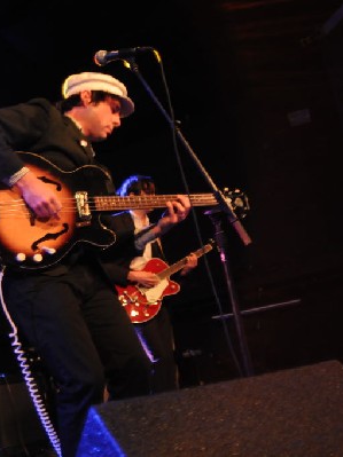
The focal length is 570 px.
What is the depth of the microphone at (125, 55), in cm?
310.5
